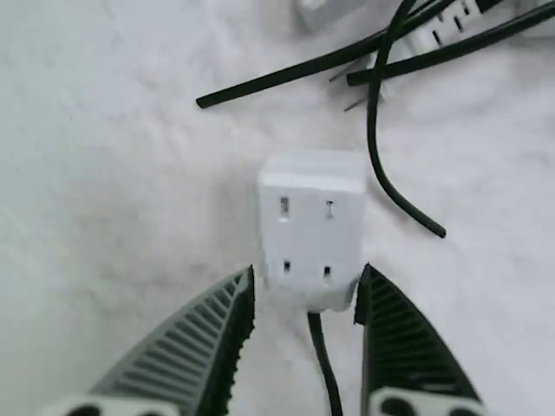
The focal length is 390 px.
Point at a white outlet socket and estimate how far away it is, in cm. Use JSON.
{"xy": [310, 225], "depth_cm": 11.2}
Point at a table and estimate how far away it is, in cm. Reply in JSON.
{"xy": [104, 130], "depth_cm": 19.1}
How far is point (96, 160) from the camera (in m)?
0.196
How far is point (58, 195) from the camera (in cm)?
20.7
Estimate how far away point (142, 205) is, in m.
0.195
